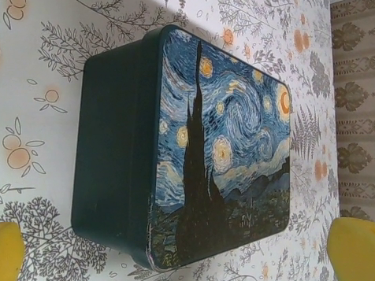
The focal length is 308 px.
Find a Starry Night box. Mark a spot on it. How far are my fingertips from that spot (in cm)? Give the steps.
Where the fingertips would meet: pixel (174, 233), depth ~ 9.4 cm
Starry Night box: pixel (222, 145), depth ~ 19.4 cm
Forward = object depth - fingertip depth = 19.4 - 9.4 = 10.0 cm
Right of the fingertips ~ 3.2 cm
Down from the fingertips ~ -1.9 cm
Total distance = sqrt(forward**2 + right**2 + down**2) = sqrt(10.0**2 + 3.2**2 + (-1.9)**2) = 10.7 cm
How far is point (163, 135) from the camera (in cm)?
15.5
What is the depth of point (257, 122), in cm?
23.1
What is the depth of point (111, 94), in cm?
18.1
